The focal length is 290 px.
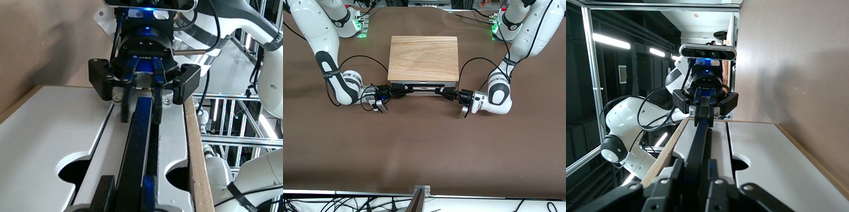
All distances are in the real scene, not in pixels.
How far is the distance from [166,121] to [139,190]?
157 mm

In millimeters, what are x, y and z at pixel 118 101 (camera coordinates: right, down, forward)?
(-24, -5, 311)

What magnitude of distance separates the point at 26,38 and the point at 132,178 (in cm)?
27.0

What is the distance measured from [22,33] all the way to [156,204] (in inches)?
11.44

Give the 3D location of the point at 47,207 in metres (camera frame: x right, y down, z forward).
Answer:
(-0.064, 0.068, 0.204)

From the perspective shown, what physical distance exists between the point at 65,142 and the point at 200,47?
396 mm

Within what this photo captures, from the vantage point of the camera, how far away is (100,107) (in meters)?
0.339

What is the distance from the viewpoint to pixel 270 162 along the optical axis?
83.7 cm

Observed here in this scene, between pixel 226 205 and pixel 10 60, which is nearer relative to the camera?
pixel 10 60

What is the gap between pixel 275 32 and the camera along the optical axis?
599 millimetres

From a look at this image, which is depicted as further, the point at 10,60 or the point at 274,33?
the point at 274,33

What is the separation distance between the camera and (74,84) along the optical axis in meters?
0.564

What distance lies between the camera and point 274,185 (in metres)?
0.802

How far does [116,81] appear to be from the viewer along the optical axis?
304mm

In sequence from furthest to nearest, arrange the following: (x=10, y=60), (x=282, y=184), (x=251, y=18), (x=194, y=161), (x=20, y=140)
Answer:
(x=282, y=184) → (x=251, y=18) → (x=10, y=60) → (x=20, y=140) → (x=194, y=161)

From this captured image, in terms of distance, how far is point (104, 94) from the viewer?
12.13 inches

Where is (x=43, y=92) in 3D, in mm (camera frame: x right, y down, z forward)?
(-125, -18, 374)

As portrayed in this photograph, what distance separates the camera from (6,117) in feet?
1.045

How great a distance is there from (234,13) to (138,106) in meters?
0.401

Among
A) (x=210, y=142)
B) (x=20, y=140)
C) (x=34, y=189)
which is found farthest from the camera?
(x=210, y=142)

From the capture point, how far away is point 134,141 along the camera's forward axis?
0.199 meters

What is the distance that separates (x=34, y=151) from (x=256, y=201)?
2.400 ft

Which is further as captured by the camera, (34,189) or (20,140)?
(20,140)
